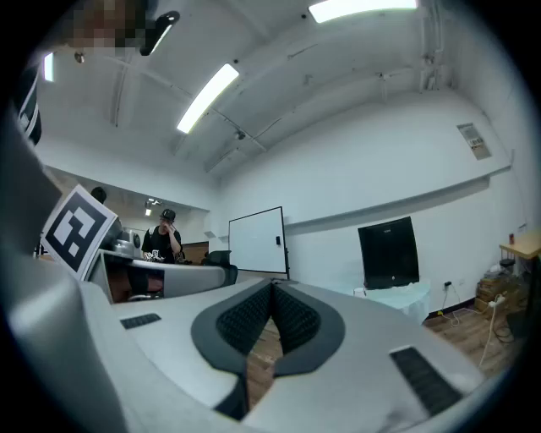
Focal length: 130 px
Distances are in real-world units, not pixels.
1. What is the Euclidean distance between the point at (345, 236) and the point at (260, 123)? Reply in plain English.
Approximately 2.25m.
2. How far from the camera would you say the point at (313, 203) is? Reply in plain English.
Looks like 1.64m.
3. Give the depth of the point at (345, 236) relative to the camera. Reply in plain English.
1.45m, roughly.
4. Find the depth of the point at (333, 155). Reply in plain English.
Looks like 1.57m.
5. what is distance between the point at (333, 155) and the point at (313, 203)
Reply in plain English.
That's roughly 0.74m.
6. Along the viewing direction, how far away is the point at (171, 191)? Reply in plain English.
2.23m.
7. Checking: how far is the point at (260, 123) from my camera right now? Reply in plain English.
Approximately 1.98m.
8. Report the depth value at the point at (303, 277). Reply in plain English.
About 1.67m from the camera.
